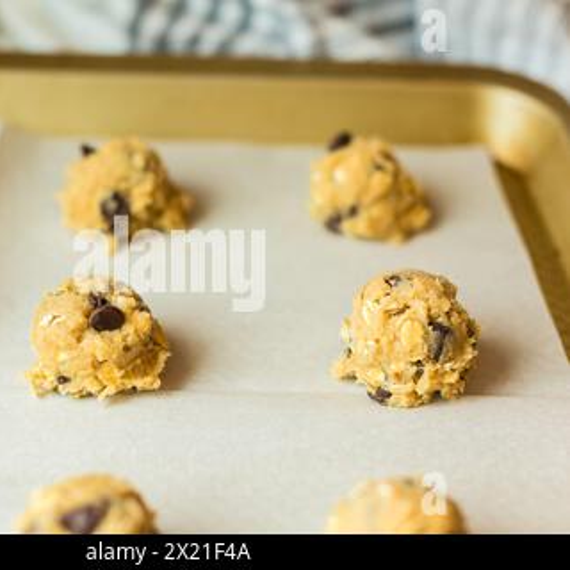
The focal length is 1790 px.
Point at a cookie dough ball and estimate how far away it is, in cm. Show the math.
Pixel: (408, 339)
Opposite edges: (394, 405), (423, 271)
Size in the image = √((423 − 394)² + (405 − 271)²) = 137 px
Real size ≈ 3.8 cm
Depth = focal length × real size / size in the image = 1790 × 3.8 / 137 = 49.6 cm
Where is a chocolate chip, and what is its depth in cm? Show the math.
Pixel: (84, 519)
Opposite edges: (65, 528), (107, 508)
Size in the image = √((107 − 65)² + (528 − 508)²) = 47 px
Real size ≈ 1.2 cm
Depth = focal length × real size / size in the image = 1790 × 1.2 / 47 = 45.7 cm
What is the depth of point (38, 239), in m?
0.559
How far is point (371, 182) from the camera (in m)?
0.553
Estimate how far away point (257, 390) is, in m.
0.501
